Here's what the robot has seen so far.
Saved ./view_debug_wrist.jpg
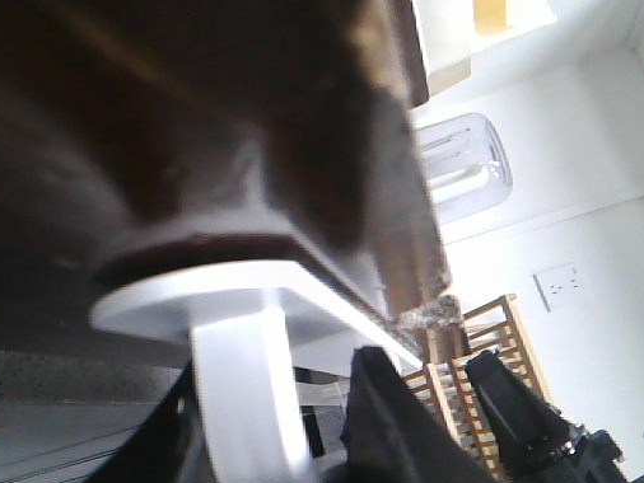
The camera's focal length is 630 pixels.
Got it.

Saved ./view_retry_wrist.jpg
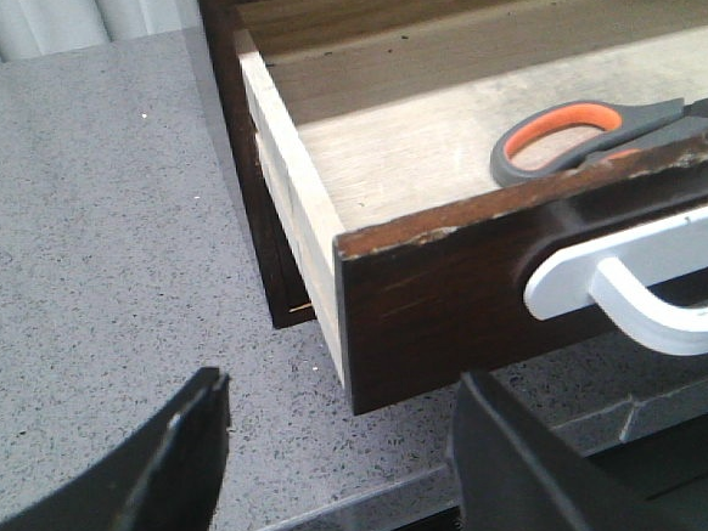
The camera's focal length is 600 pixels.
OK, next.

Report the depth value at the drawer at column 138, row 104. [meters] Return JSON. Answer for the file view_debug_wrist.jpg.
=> {"answer_m": 0.049}
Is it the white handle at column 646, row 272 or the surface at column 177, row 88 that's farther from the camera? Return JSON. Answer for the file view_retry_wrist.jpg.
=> {"answer": "surface at column 177, row 88"}
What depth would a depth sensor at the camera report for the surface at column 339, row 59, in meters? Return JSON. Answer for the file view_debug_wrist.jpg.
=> {"answer_m": 0.051}
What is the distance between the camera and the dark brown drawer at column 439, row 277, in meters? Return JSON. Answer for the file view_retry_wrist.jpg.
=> {"answer_m": 0.165}
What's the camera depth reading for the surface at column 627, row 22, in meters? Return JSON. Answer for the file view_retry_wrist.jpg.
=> {"answer_m": 0.371}
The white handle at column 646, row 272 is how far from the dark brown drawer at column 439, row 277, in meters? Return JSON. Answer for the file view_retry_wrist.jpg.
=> {"answer_m": 0.067}
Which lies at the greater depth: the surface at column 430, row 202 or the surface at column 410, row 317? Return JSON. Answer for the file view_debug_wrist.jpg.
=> {"answer": "surface at column 410, row 317"}
